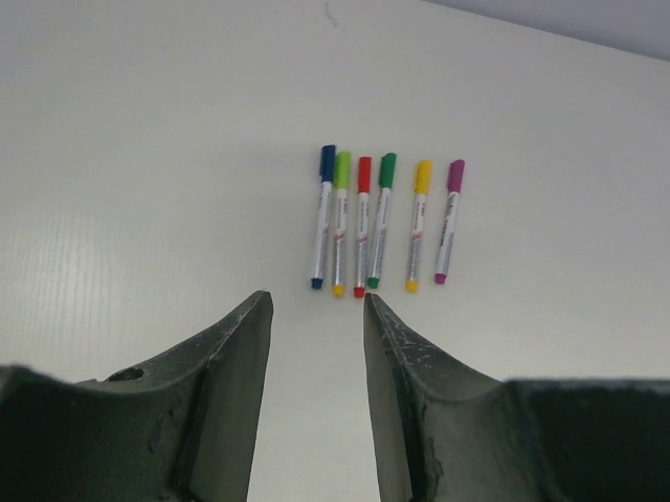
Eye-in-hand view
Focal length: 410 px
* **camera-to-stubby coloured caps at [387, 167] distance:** 403 mm
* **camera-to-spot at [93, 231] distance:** 314 mm
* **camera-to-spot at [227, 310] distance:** 324 mm
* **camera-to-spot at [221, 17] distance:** 411 mm
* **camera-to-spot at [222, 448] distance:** 84 mm
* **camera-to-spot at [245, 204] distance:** 356 mm
